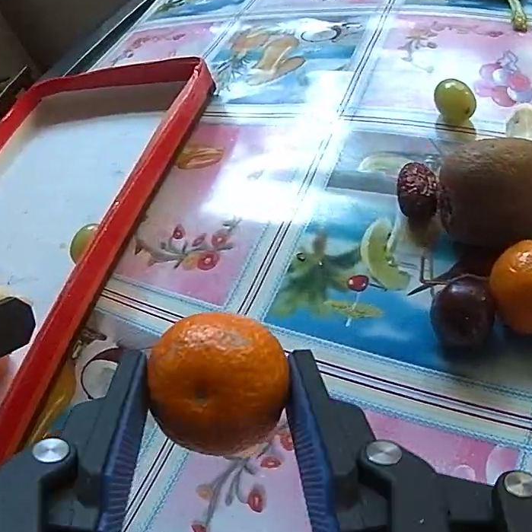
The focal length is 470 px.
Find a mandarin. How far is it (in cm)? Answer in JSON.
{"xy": [218, 382], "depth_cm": 10.6}
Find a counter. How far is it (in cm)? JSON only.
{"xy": [448, 431], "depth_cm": 14.6}
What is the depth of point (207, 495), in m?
0.17
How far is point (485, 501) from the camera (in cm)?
6.7
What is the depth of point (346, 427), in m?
0.09
